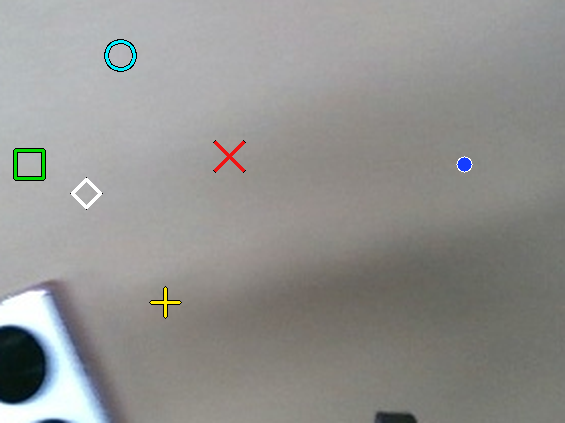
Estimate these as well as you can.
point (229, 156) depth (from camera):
304 mm
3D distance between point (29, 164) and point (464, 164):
170 mm
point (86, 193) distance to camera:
302 mm
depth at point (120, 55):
293 mm
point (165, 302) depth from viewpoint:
312 mm
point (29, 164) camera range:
297 mm
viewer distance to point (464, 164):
313 mm
